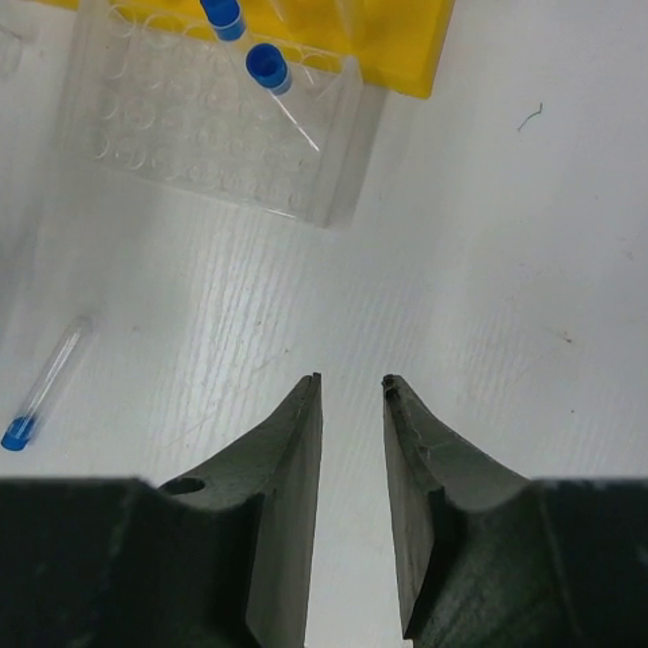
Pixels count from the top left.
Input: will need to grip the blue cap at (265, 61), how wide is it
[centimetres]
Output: 1.3
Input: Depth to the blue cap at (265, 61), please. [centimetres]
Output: 18.2
